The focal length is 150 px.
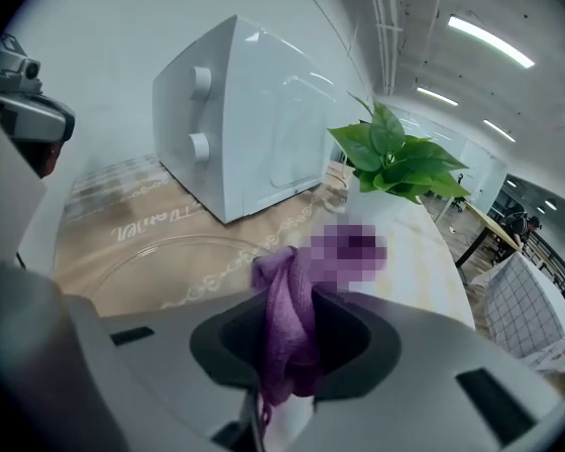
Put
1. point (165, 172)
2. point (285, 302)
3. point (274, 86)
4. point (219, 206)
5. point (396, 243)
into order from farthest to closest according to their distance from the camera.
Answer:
point (165, 172), point (396, 243), point (219, 206), point (274, 86), point (285, 302)

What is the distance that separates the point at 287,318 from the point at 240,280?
0.292 feet

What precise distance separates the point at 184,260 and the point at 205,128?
0.510 ft

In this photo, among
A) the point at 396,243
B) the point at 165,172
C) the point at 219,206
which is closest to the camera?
the point at 219,206

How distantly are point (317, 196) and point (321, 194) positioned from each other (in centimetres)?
2.8

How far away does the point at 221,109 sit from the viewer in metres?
0.119

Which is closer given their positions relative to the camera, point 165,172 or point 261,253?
point 261,253

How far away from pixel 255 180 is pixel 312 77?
18.1cm

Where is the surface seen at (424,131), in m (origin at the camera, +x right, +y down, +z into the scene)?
(4.286, -2.814, 2.957)

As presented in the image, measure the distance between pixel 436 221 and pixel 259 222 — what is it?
2485 millimetres

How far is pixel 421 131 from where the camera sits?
301.9 cm

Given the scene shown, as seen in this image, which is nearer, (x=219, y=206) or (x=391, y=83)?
(x=219, y=206)

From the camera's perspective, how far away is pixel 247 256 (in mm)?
186

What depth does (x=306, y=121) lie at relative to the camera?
0.214 meters

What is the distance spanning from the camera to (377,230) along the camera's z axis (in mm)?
226

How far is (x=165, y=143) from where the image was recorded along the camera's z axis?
0.286 m

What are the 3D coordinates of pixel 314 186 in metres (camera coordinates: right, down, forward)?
(0.080, -0.101, 0.372)

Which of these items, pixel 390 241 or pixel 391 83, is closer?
pixel 390 241

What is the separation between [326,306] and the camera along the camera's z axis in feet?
0.269

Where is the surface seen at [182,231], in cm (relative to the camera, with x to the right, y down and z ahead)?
(-14.3, 1.0, 19.9)

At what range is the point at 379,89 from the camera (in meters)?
3.053

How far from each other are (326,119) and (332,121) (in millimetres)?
32

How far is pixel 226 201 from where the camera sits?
0.184 meters
